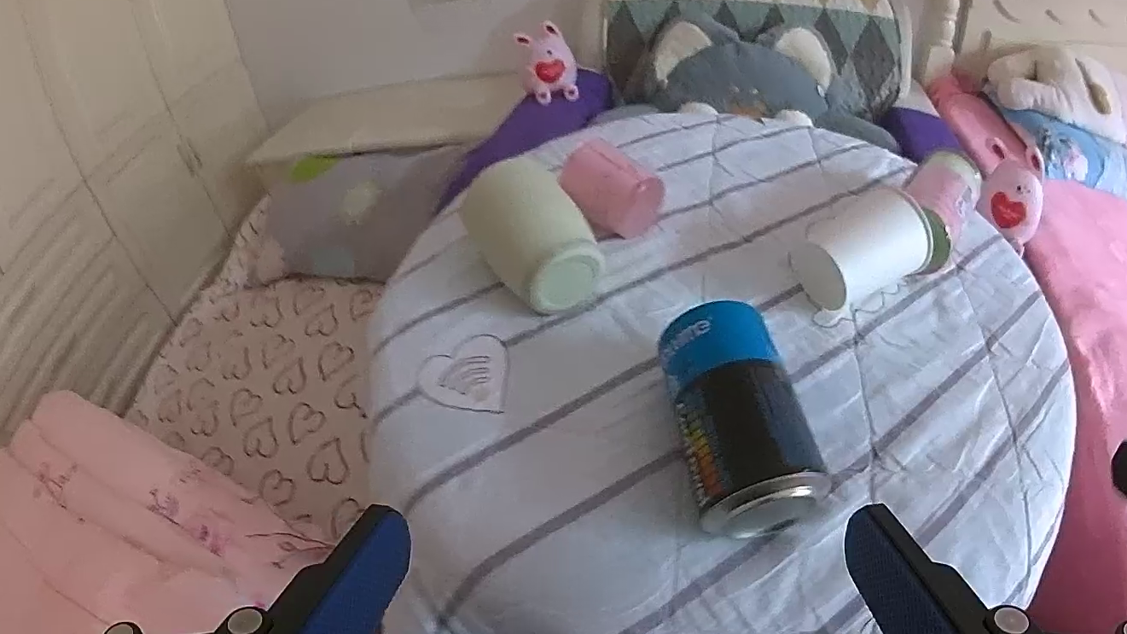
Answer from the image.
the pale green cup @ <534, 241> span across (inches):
2.9
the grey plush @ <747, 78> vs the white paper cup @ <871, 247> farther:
grey plush
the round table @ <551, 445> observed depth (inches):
11.5
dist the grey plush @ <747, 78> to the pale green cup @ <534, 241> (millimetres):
783
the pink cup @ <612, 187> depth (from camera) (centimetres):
37.8
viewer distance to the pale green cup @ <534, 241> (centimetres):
32.5
